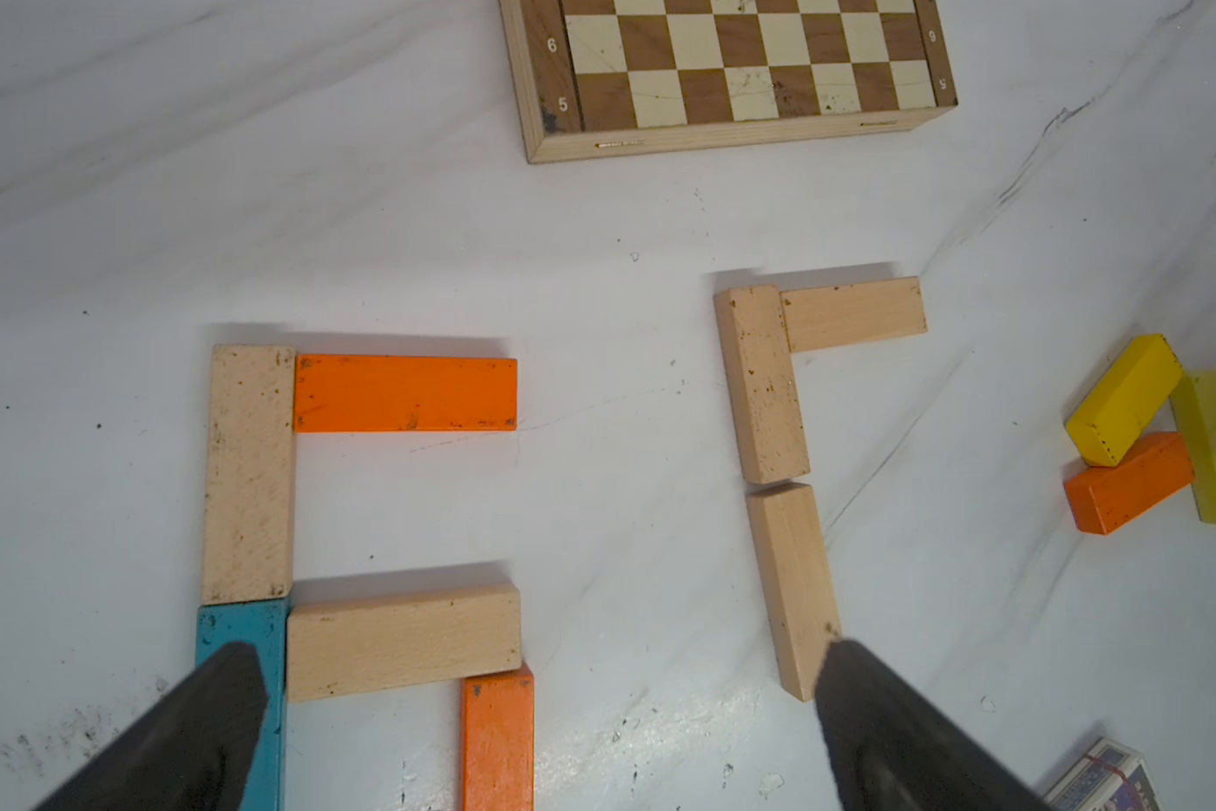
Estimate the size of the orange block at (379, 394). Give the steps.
True size ~ 8.8 cm
Opposite edges: (295, 393), (516, 397)
Size in the image = sqrt((516 - 295)**2 + (397 - 393)**2) = 221 px
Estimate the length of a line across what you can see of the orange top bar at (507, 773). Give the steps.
True size ~ 2.9 cm
Opposite edges: (462, 773), (534, 773)
Size in the image = 534 - 462 = 72 px
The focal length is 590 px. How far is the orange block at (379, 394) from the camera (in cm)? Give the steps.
Depth = focal length * true size / size in the image = 590 * 8.8 / 221 = 23.5 cm
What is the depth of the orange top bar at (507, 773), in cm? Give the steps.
Depth = focal length * true size / size in the image = 590 * 2.9 / 72 = 23.8 cm
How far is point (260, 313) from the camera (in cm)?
24.0
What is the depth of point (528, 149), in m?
0.277
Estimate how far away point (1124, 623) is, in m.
0.348
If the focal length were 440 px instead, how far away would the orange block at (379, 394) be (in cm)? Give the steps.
Depth = focal length * true size / size in the image = 440 * 8.8 / 221 = 17.5 cm
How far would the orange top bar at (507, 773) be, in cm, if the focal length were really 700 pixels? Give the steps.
Depth = focal length * true size / size in the image = 700 * 2.9 / 72 = 28.2 cm
